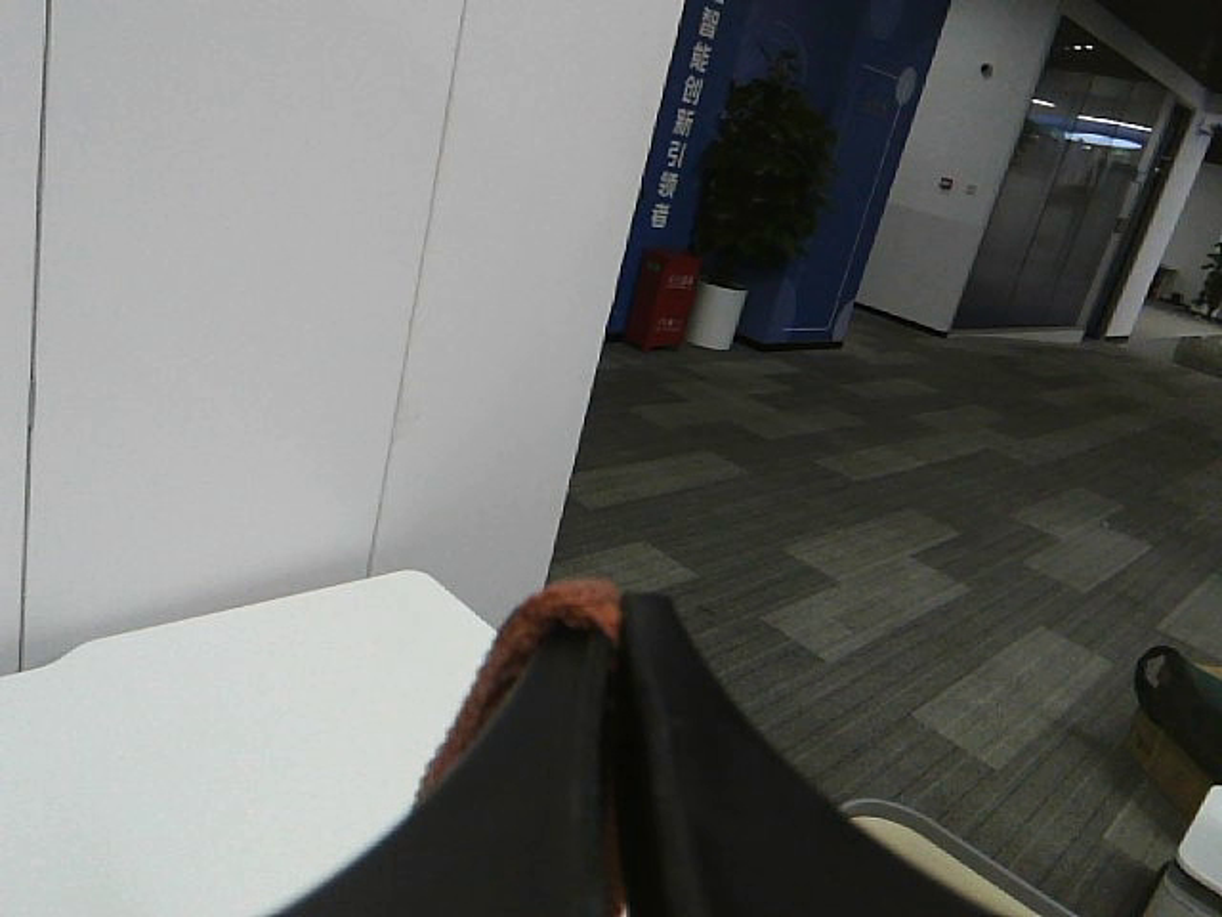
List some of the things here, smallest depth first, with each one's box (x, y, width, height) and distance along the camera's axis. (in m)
dark green bag: [1134, 646, 88, 137], 2.469 m
red fire extinguisher box: [626, 248, 75, 104], 5.501 m
potted green plant: [687, 53, 149, 297], 5.564 m
potted green plant: [1193, 243, 29, 74], 8.165 m

